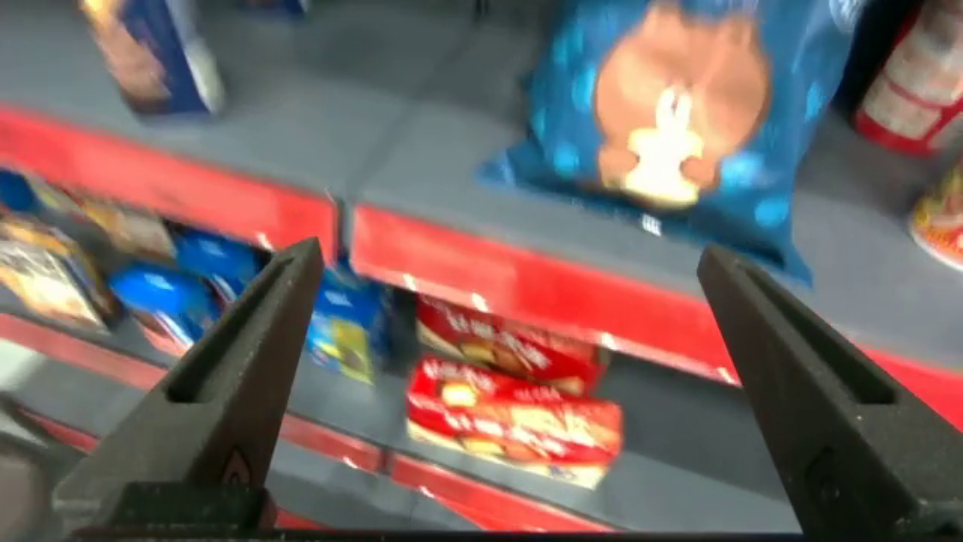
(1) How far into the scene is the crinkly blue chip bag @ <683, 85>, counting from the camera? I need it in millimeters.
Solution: It's about 255 millimeters away.
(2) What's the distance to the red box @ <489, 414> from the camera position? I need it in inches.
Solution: Roughly 21.0 inches from the viewpoint.
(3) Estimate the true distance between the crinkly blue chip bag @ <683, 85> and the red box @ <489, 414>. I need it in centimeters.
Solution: The distance is about 38.9 centimeters.
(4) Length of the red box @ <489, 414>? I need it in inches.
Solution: Probably 9.3 inches.
